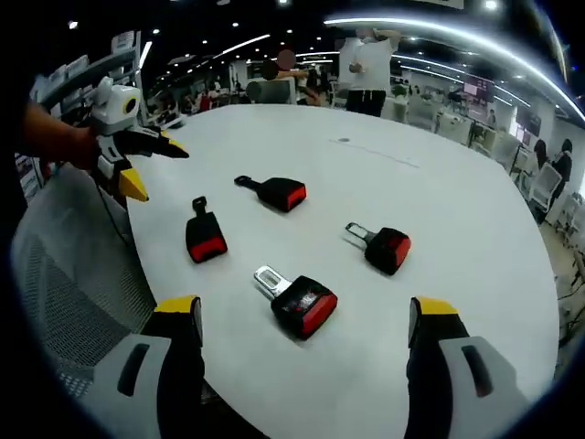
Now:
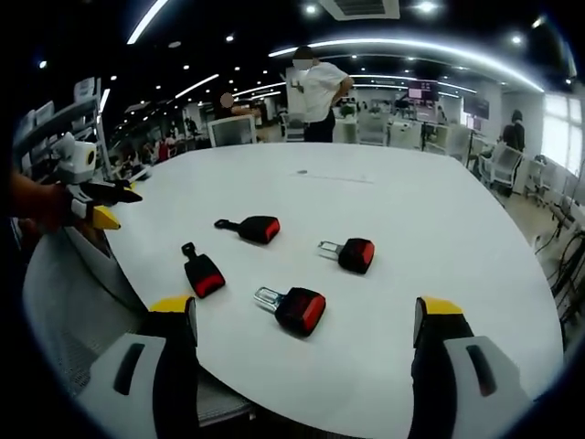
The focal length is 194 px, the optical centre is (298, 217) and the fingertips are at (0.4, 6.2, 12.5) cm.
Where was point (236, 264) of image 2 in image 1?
[246, 230]
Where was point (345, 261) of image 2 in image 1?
[373, 254]
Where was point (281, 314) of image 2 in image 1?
[279, 306]
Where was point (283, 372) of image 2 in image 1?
[268, 374]
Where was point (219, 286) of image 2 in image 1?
[220, 253]
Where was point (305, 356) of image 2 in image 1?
[297, 360]
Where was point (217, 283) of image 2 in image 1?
[217, 249]
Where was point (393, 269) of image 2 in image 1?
[425, 274]
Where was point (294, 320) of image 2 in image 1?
[292, 319]
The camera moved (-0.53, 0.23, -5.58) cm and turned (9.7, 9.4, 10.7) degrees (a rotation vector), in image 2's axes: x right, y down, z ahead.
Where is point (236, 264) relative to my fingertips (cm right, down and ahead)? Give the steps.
In image 1: (246, 230)
Lens distortion: too large to triangulate
Estimated depth ~ 30.8 cm
Right of the camera ~ -10.6 cm
Down from the camera ~ 8.0 cm
From the fingertips = (right, down, depth) - fingertips = (-10.6, 8.0, 30.8) - (0.4, 6.2, 12.5) = (-11.0, 1.8, 18.3) cm
Is that point where the fingertips would close? no
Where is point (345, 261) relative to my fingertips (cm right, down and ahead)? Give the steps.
In image 1: (373, 254)
Lens distortion: small
Without the rotation = (373, 254) rotated by (-9.7, -9.4, -10.7) degrees = (349, 275)
Shift in y = 275 - 261 = 14 px
Pixels from centre = 275 - 217 = 58 px
Depth = (focal length * move down - pixels from centre * move ahead) / shift = (194 * 0.23 - 58 * (-5.58)) / 14 = (44.62 - (-323.64)) / 14 = 368.26 / 14 = 26.3 cm
Right of the camera ~ 6.7 cm
Down from the camera ~ 6.2 cm
From the fingertips = (right, down, depth) - fingertips = (6.7, 6.2, 26.3) - (0.4, 6.2, 12.5) = (6.3, 0.0, 13.8) cm
Is that point where the fingertips would close? no
